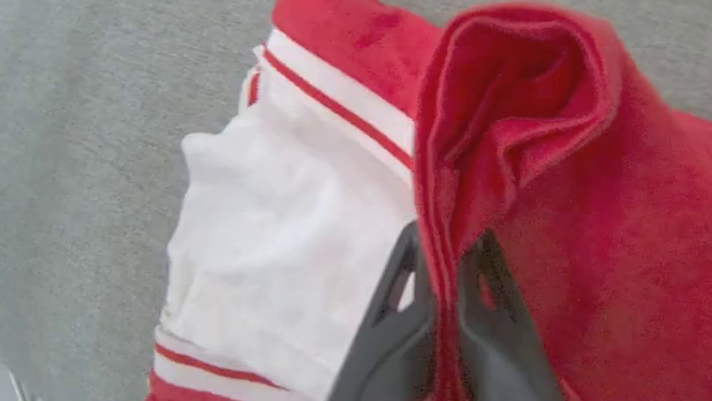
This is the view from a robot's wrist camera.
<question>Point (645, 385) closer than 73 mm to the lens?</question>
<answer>no</answer>
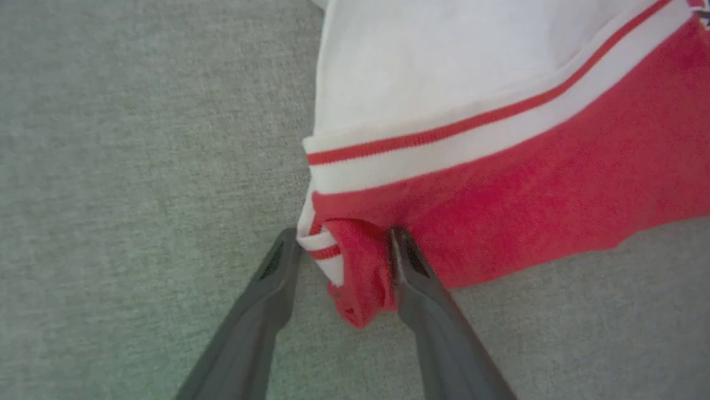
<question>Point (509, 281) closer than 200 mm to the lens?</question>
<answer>yes</answer>
